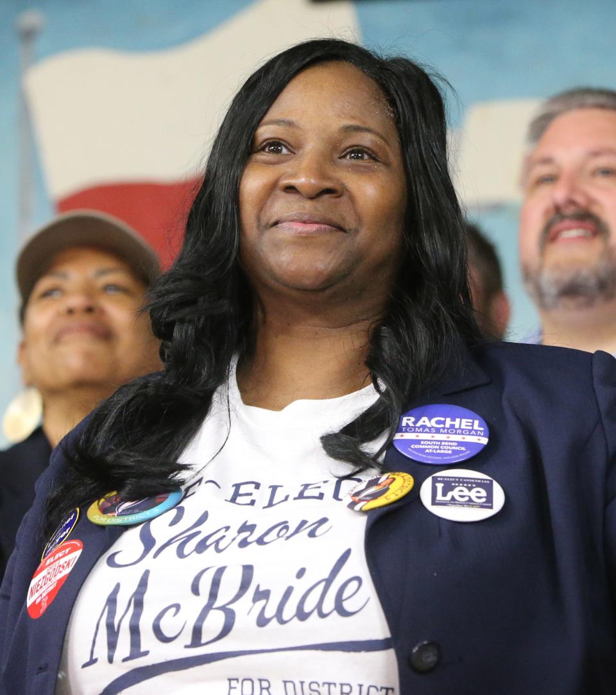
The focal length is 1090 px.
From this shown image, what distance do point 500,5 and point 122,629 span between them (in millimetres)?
2001

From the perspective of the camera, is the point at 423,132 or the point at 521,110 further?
the point at 521,110

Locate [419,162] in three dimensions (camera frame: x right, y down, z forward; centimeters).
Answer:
(18, -31, 180)

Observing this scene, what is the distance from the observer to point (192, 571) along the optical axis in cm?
151

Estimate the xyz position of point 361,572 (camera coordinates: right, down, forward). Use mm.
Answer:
(71, 297, 1443)

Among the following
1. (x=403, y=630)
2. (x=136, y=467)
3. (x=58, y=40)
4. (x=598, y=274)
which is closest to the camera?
(x=403, y=630)

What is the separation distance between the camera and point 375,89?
1.84 metres

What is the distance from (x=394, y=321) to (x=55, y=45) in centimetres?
185

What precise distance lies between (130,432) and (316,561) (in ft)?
1.55

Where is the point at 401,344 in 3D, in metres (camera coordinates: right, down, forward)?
(0.15, 0.00, 1.75)

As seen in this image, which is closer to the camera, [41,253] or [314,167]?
[314,167]

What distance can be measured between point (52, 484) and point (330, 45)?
874 mm

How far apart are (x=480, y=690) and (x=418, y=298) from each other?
0.69m

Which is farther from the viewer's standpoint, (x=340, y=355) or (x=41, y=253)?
(x=41, y=253)

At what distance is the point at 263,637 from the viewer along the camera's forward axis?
1428 mm

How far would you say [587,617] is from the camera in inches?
55.2

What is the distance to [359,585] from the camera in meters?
1.43

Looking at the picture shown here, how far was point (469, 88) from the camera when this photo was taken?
2.84m

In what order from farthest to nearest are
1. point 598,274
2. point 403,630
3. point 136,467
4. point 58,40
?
point 58,40, point 598,274, point 136,467, point 403,630

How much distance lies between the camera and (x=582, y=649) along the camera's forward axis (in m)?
1.38

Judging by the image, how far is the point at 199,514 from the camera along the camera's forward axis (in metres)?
1.59

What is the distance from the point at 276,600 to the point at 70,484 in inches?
19.6

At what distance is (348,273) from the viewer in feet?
5.70
